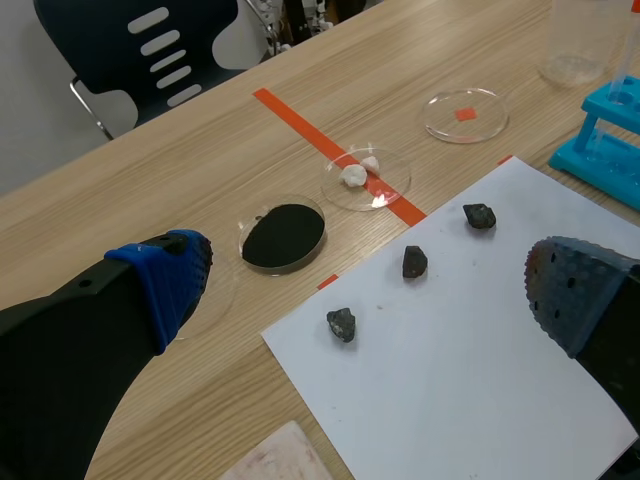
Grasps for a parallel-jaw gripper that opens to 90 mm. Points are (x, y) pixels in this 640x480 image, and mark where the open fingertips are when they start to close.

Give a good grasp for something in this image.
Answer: [[403, 242], [426, 289]]

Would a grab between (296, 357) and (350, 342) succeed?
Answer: No

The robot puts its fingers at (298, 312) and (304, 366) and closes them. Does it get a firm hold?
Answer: No

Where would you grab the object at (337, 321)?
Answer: [[318, 337], [370, 321]]

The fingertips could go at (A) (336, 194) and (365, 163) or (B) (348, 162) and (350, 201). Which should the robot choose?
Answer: B

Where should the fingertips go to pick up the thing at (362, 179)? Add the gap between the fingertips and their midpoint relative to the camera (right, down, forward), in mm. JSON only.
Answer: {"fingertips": [[345, 163], [363, 199]], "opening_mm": 57, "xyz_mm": [31, -68, 401]}

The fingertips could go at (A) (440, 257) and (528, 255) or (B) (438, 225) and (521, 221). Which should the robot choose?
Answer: B

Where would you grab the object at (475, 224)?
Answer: [[443, 205], [515, 239]]

